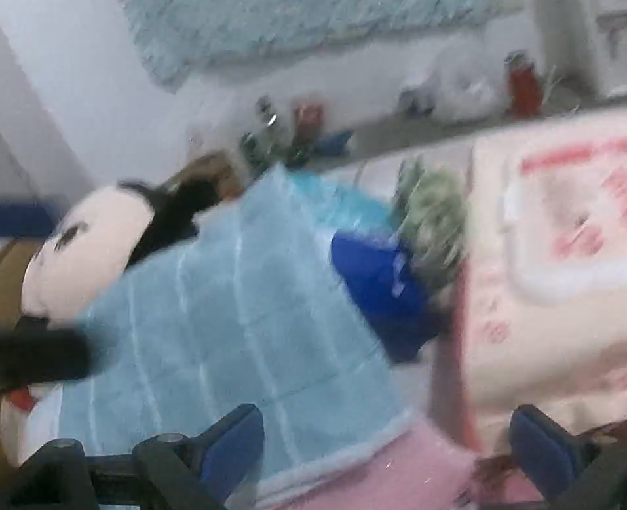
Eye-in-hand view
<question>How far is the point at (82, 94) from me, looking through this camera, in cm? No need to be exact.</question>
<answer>About 143 centimeters from the camera.</answer>
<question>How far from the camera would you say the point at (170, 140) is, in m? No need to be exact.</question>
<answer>Around 1.78 meters.</answer>
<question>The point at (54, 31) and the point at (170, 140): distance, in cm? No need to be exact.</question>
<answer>Approximately 64 centimeters.</answer>
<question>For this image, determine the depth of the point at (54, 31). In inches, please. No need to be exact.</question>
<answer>The camera is 52 inches from the point at (54, 31).</answer>
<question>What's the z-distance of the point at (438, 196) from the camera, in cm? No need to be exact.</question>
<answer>Looks like 20 centimeters.</answer>
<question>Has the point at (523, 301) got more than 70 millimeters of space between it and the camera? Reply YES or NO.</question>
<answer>YES</answer>
